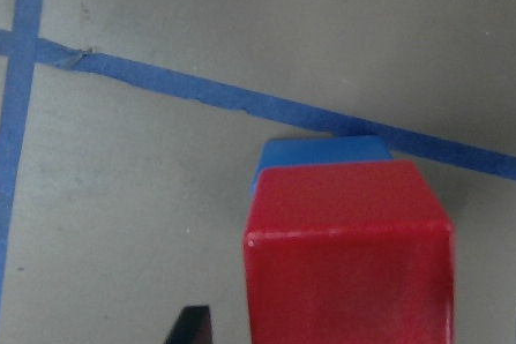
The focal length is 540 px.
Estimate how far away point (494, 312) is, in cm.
24.0
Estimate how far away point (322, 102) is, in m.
0.214
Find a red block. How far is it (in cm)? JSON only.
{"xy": [349, 240], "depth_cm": 12.4}
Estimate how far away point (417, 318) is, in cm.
12.9
